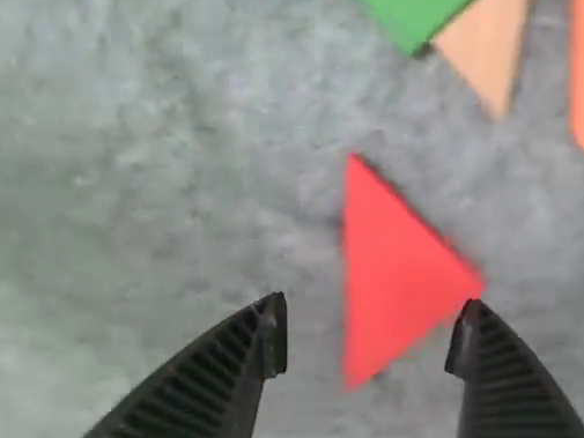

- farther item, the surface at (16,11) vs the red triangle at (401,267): red triangle at (401,267)
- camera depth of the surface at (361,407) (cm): 23
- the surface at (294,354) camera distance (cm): 22
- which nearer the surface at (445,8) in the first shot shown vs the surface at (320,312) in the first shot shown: surface at (445,8) in the first shot shown
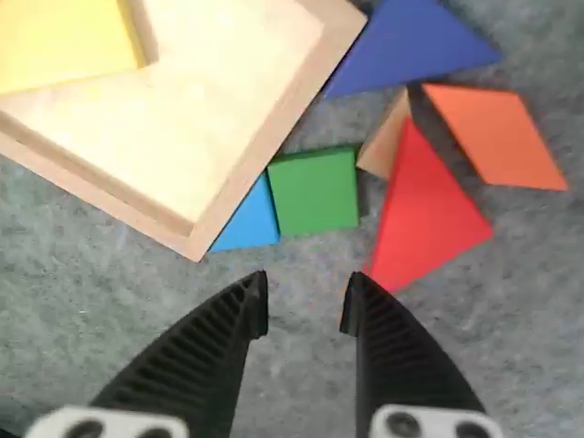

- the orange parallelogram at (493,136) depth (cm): 16
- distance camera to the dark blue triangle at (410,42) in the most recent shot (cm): 15
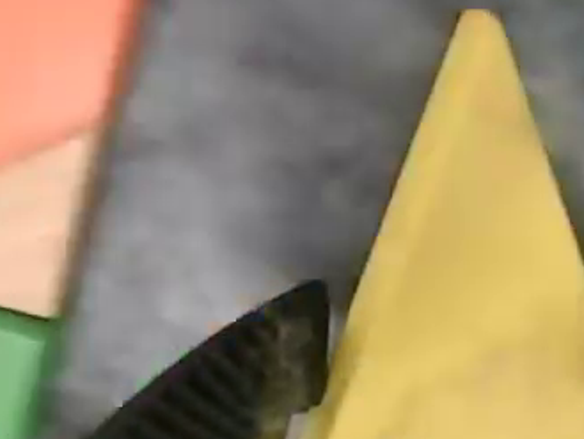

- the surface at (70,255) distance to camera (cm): 12
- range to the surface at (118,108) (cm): 11
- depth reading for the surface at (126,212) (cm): 12
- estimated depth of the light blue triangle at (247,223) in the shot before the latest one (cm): 19
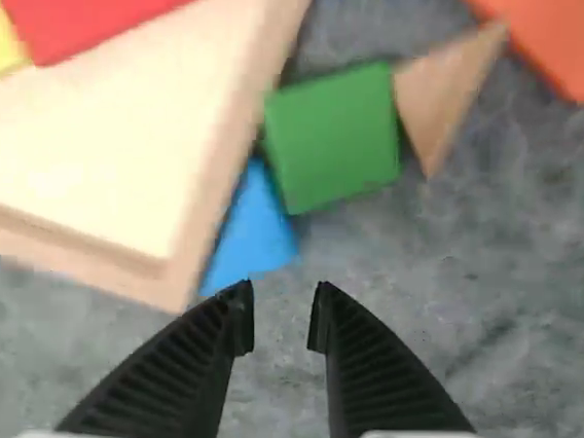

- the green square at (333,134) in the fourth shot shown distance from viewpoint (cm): 13
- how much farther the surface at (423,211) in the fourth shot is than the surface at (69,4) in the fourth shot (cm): 3
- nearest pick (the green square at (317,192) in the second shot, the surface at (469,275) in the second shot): green square at (317,192) in the second shot
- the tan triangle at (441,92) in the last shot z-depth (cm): 13
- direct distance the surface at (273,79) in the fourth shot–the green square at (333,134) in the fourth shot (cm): 2
